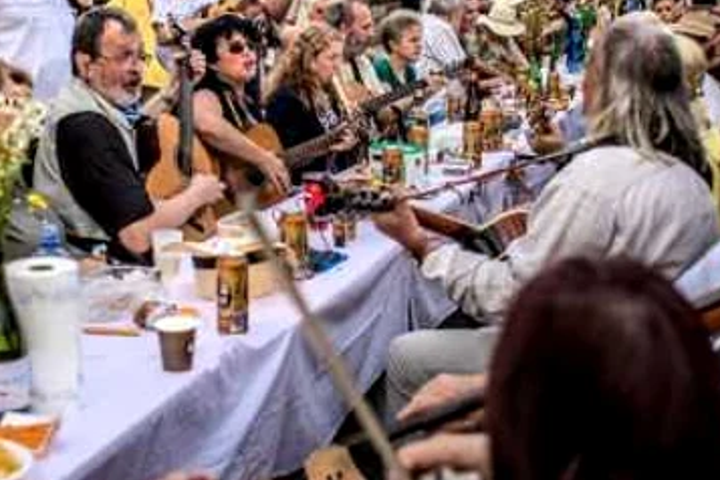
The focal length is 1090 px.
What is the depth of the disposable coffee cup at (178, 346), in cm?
269.9
